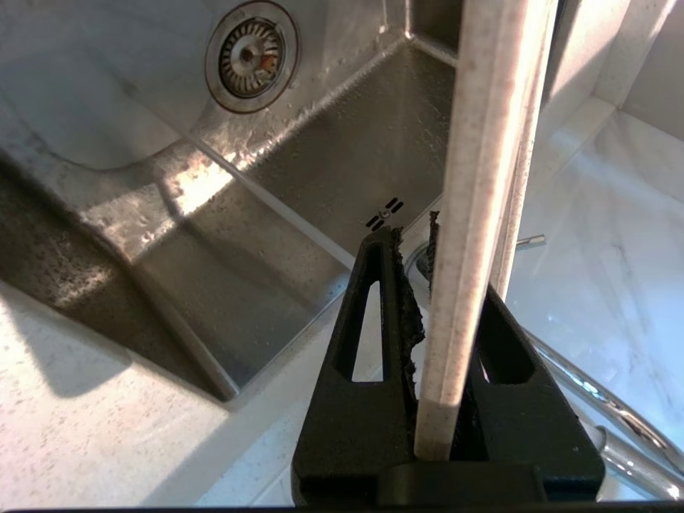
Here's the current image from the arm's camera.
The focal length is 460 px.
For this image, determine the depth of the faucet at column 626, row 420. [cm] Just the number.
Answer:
40
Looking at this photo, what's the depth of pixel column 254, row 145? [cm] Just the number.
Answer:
55
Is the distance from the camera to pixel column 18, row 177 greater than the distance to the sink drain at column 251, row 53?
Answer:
nope
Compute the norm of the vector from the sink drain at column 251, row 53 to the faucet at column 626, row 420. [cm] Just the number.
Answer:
51
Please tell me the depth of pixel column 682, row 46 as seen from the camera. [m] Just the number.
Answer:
0.54
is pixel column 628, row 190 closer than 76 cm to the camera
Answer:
yep
